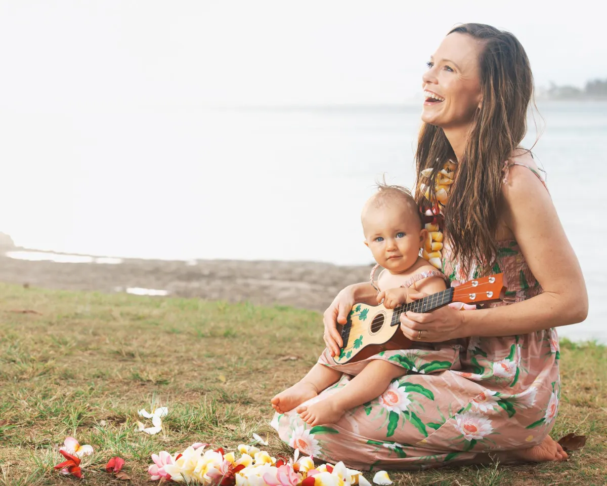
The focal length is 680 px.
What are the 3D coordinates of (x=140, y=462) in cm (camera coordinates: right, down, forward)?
(-66, 88, 275)

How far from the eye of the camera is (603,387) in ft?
14.4

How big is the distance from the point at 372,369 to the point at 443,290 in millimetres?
429

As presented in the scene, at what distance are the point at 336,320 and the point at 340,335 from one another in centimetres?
8

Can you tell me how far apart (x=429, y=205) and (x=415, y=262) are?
0.88 ft

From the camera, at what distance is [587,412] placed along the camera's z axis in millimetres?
3836

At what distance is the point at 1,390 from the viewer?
12.3 feet

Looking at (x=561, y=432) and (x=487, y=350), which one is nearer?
(x=487, y=350)

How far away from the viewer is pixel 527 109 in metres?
2.83

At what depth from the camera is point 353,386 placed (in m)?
2.73

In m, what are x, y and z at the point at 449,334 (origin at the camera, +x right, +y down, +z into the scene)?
(0.57, 0.36, 2.65)

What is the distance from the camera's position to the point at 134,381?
4.14 metres

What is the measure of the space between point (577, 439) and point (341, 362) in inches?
46.8

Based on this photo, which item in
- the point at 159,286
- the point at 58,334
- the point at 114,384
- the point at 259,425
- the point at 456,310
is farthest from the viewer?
the point at 159,286

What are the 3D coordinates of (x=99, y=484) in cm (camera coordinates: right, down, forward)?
(-76, 90, 254)

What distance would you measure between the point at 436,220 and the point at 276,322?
341cm

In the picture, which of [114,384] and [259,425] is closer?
[259,425]

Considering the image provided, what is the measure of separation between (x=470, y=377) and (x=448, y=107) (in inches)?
43.3

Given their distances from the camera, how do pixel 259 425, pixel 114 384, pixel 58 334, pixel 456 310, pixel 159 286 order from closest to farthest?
pixel 456 310 < pixel 259 425 < pixel 114 384 < pixel 58 334 < pixel 159 286

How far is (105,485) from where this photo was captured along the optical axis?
8.32ft

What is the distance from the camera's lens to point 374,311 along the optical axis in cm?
297

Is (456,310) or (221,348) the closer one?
(456,310)

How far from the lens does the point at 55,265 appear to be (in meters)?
11.5
